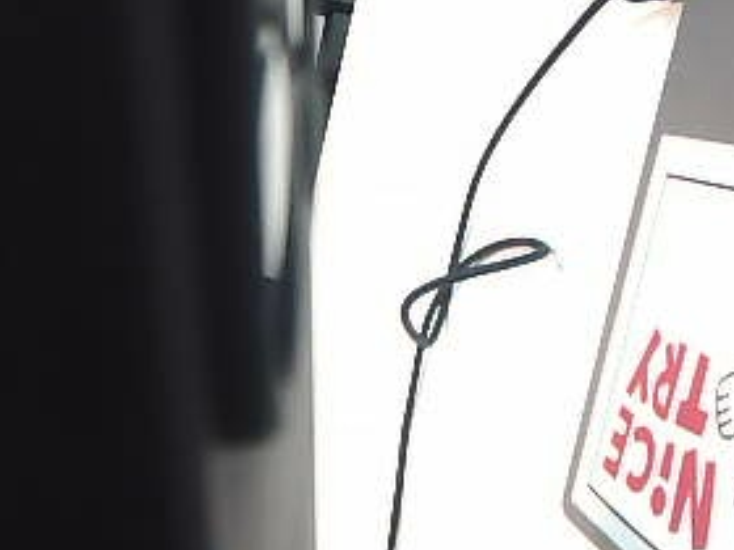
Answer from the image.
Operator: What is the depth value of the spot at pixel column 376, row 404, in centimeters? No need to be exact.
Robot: I'd say 57 centimeters.
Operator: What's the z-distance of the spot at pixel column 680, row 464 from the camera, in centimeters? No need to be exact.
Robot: The depth is 25 centimeters.
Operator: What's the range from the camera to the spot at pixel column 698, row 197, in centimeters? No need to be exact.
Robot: Roughly 26 centimeters from the viewpoint.
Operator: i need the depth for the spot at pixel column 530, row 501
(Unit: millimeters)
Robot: Roughly 373 millimeters from the viewpoint.
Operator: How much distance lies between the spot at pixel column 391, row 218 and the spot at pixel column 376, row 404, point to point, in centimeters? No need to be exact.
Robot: I get 10 centimeters.
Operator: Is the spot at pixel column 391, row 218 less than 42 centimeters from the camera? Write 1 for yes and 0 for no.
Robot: 0
